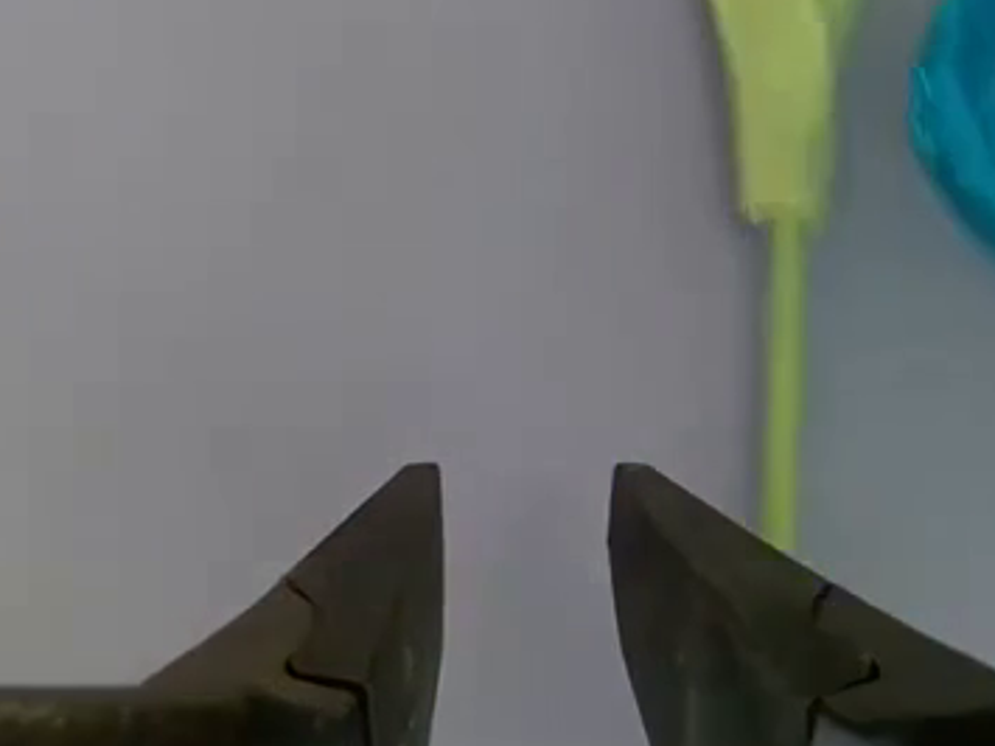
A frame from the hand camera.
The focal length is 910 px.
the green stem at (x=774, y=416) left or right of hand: Right
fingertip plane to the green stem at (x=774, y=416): 3.0 cm
